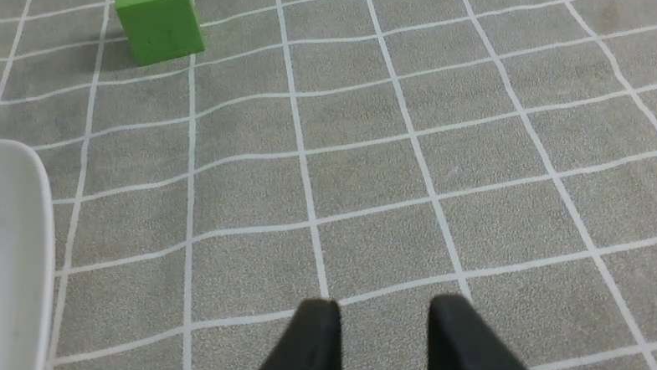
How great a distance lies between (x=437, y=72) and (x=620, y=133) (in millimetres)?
88

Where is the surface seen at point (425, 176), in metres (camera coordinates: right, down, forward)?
(0.039, -0.004, 0.306)

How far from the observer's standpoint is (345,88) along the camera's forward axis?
35.3 centimetres

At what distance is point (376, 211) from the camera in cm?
29.5

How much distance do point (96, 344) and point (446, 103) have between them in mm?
175

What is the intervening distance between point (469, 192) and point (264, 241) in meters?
0.082

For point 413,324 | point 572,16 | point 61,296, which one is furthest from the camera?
point 572,16

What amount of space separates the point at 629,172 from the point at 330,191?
11.7 centimetres

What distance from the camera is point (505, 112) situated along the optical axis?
0.328 m

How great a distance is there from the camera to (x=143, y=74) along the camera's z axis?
15.03 inches

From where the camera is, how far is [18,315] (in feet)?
0.891

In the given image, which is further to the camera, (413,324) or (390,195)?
(390,195)

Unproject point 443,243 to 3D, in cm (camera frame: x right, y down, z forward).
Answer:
(4.2, 2.1, 28.0)

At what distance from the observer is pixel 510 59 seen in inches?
13.93

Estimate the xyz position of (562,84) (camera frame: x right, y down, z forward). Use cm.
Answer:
(10.5, -4.5, 33.6)

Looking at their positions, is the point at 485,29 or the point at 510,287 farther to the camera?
the point at 485,29

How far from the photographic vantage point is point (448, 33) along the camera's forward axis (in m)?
0.375

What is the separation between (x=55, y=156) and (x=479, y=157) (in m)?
0.188

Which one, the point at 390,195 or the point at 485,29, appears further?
the point at 485,29

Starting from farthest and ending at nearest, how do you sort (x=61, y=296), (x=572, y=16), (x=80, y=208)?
(x=572, y=16) > (x=80, y=208) > (x=61, y=296)

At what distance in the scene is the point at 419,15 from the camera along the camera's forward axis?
0.389m

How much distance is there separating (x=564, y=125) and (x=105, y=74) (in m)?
0.225

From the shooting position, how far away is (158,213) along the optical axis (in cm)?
31.1
